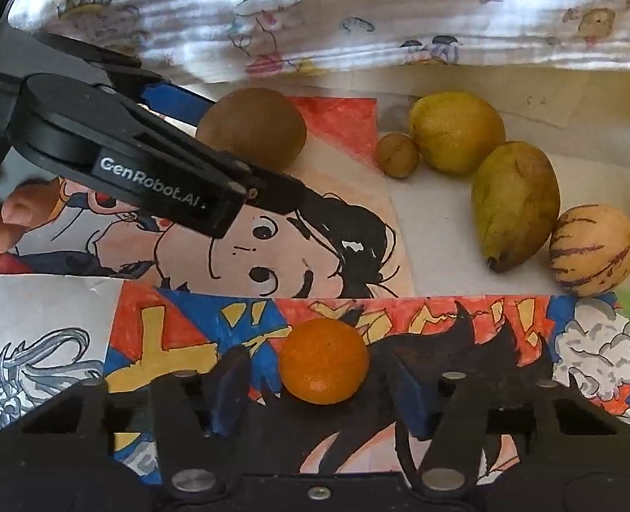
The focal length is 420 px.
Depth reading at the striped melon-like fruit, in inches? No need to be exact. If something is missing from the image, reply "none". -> Around 7 inches
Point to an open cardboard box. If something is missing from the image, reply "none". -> none
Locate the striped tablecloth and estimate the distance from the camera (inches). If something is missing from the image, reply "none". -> none
